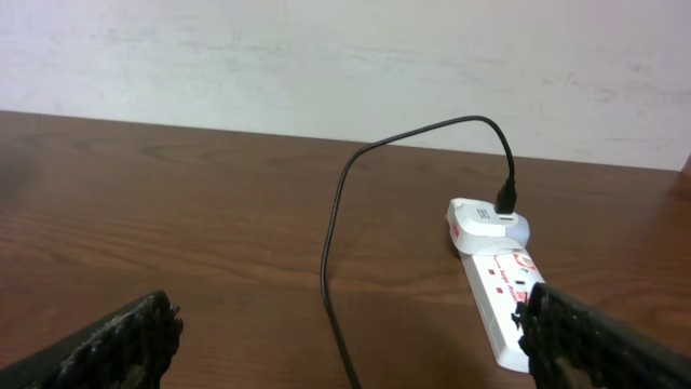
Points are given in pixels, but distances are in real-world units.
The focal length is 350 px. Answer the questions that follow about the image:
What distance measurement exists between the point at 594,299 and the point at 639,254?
11.8cm

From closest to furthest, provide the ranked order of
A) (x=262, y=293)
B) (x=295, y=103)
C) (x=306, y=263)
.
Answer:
(x=262, y=293) < (x=306, y=263) < (x=295, y=103)

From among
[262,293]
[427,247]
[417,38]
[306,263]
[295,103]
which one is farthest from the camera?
[295,103]

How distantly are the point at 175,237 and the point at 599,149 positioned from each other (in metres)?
0.67

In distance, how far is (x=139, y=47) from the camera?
1.824ft

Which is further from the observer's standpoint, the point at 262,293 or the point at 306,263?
the point at 306,263

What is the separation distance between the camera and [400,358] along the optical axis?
26.0 centimetres

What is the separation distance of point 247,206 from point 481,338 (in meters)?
0.28

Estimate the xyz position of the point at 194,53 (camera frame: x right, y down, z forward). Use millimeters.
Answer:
(-236, -223, 556)

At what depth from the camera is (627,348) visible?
0.06m

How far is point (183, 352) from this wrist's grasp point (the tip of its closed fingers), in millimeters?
213

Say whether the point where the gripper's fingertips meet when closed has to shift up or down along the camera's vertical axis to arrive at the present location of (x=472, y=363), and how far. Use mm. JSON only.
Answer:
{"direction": "down", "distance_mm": 92}

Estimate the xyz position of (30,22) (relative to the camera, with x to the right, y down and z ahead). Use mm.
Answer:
(-491, -269, 549)

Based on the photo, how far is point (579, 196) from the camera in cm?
48.9

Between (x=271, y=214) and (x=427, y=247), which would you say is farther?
(x=271, y=214)

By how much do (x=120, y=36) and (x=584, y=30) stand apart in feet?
2.32

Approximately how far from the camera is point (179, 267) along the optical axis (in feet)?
1.07

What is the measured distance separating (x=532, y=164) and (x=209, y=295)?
521mm

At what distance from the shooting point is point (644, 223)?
0.44 m

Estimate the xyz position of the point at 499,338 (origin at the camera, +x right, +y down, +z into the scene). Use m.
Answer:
(0.118, 0.110, 0.262)

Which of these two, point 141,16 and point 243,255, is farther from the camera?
point 141,16

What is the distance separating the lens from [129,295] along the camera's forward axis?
11.61 inches

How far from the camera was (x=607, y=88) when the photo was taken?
546 millimetres

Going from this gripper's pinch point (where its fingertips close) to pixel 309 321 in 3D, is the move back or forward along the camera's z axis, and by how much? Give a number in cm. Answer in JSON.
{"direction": "forward", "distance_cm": 18.9}

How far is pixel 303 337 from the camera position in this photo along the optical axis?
0.27 metres

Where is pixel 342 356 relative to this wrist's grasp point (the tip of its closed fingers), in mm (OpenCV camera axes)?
(1, 86, 164)

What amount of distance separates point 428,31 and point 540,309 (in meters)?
0.52
